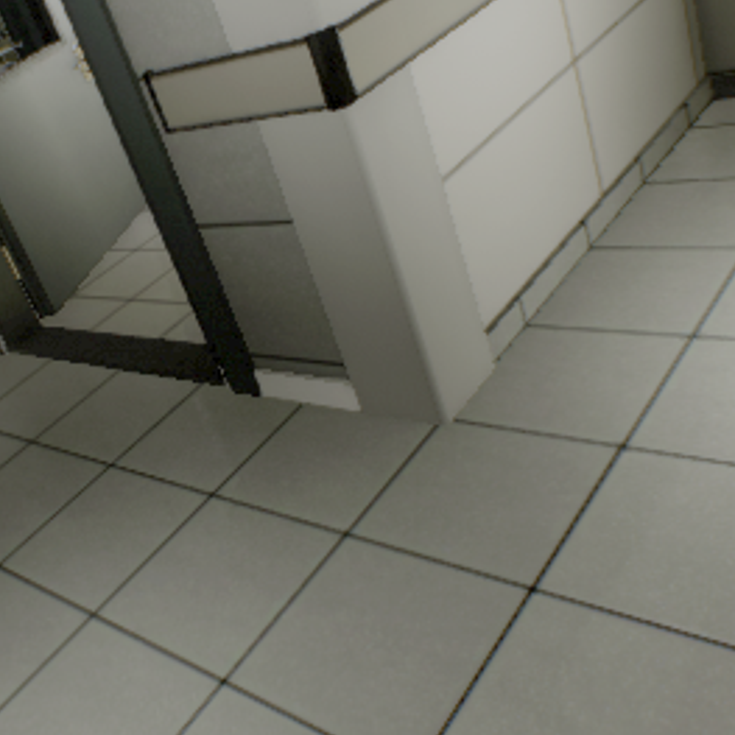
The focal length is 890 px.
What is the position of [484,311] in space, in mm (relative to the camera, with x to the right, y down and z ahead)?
(327, -178, 2811)

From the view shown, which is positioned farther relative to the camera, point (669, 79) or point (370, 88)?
point (669, 79)

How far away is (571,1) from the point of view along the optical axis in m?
3.08

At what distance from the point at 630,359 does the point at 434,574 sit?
0.91 meters

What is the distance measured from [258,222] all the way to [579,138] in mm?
1248

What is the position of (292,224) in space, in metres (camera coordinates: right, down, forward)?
(-0.23, -0.41, 2.52)

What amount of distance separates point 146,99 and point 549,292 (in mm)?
1441

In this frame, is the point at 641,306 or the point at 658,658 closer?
the point at 658,658

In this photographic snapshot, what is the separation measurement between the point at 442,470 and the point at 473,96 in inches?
42.5

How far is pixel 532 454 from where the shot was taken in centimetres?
244

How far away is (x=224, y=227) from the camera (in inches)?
106

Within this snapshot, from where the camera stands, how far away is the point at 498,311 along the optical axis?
113 inches

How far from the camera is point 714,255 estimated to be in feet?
9.94

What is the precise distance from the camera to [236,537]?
2458mm

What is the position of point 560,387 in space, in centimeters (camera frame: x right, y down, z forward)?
(51, 4, 266)

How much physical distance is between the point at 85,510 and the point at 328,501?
0.83 metres

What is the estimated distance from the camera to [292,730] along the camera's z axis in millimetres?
1892

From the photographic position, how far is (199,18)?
225cm

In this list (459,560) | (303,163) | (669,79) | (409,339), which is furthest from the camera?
(669,79)

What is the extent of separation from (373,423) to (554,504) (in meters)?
0.66

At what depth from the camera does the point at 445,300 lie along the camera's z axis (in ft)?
8.46

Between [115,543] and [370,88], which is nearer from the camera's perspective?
[370,88]

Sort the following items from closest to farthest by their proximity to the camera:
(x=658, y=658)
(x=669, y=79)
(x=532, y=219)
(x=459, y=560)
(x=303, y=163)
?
(x=658, y=658)
(x=459, y=560)
(x=303, y=163)
(x=532, y=219)
(x=669, y=79)
